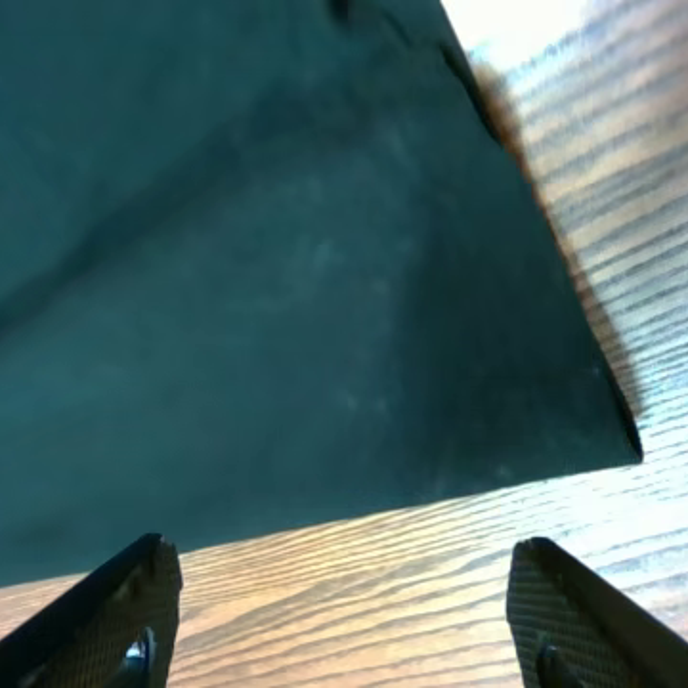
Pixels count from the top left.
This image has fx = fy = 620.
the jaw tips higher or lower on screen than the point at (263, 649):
higher
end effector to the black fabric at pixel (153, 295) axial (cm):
11.3
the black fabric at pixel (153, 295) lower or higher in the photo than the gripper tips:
higher
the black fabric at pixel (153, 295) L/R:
left
